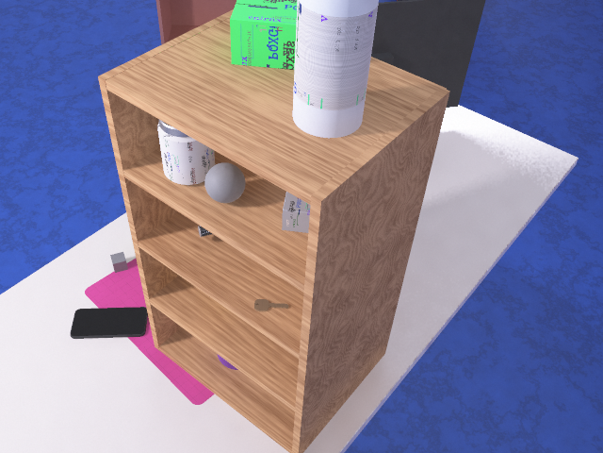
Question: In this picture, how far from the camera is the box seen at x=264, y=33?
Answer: The range from the camera to the box seen at x=264, y=33 is 83.0 cm.

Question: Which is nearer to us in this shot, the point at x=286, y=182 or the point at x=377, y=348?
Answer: Looking at the point at x=286, y=182 and the point at x=377, y=348, what sits nearer the lens is the point at x=286, y=182.

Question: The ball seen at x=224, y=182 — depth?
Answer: The camera sees the ball seen at x=224, y=182 at a depth of 85.2 cm.

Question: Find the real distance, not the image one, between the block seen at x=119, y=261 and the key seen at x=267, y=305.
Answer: Between the block seen at x=119, y=261 and the key seen at x=267, y=305, the distance is 56.3 cm.

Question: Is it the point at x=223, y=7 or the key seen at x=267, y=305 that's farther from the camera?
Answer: Measured from the camera, the farther of the point at x=223, y=7 and the key seen at x=267, y=305 is the point at x=223, y=7.

